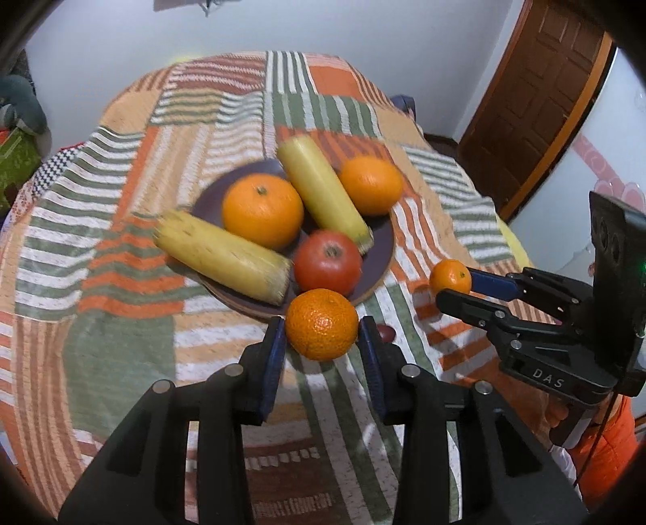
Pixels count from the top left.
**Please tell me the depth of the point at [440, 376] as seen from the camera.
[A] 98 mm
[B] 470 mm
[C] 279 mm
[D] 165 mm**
D

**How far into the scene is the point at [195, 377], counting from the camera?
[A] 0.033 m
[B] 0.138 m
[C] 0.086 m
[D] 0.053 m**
B

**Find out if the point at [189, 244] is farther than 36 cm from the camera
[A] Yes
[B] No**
B

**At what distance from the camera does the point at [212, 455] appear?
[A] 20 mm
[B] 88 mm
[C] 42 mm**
C

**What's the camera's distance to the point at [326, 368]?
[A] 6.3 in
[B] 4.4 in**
A

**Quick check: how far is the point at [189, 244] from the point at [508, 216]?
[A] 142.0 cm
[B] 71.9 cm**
A

